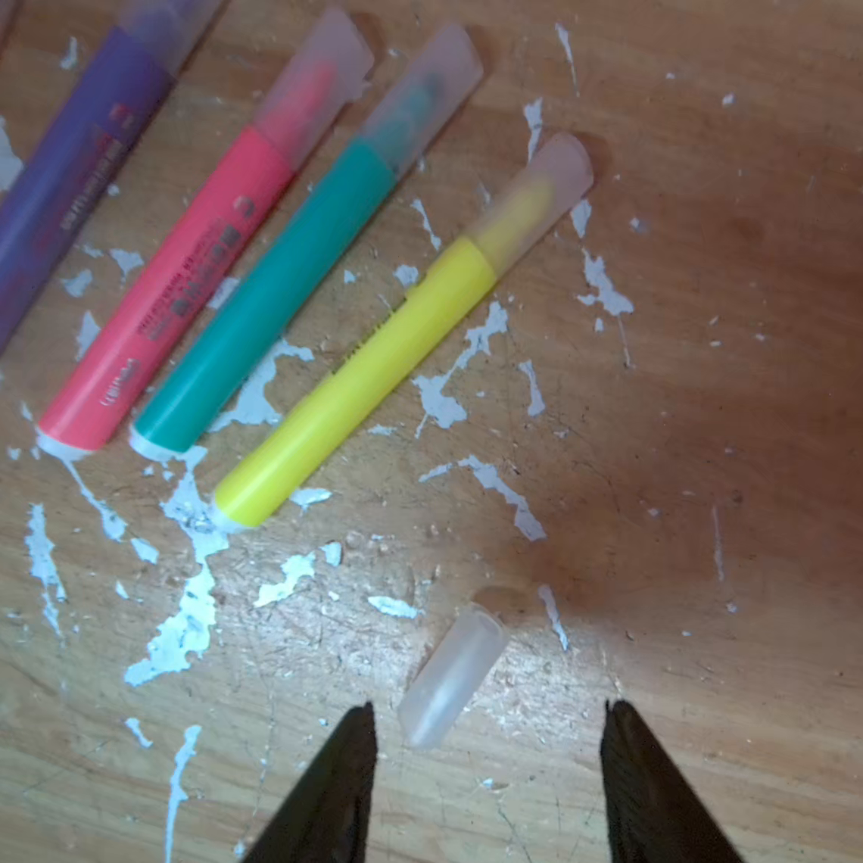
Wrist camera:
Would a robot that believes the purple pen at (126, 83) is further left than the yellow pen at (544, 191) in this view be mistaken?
No
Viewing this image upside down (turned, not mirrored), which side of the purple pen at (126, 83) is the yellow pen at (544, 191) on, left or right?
Left
